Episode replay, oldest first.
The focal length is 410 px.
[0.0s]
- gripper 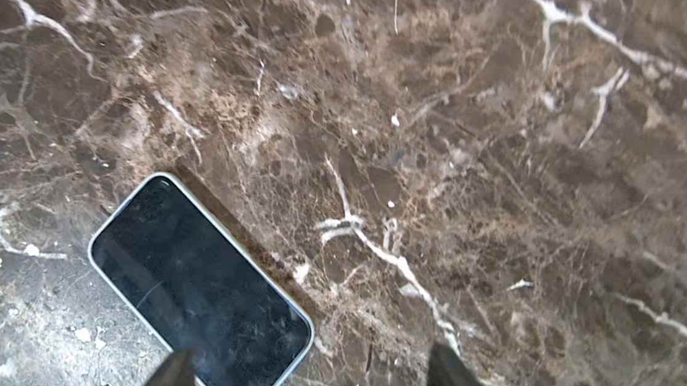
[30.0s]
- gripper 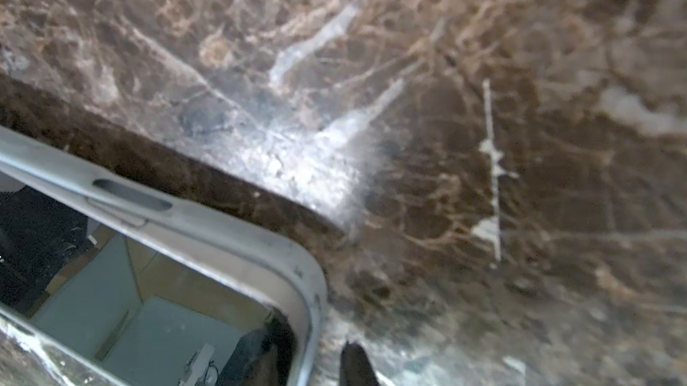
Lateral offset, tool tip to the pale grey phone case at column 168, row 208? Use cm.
It comes to 3.3 cm left.
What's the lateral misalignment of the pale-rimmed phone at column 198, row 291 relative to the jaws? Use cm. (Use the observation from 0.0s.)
7.1 cm left, approximately.
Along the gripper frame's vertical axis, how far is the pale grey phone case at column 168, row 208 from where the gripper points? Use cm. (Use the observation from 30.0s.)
Target offset 2.8 cm up.
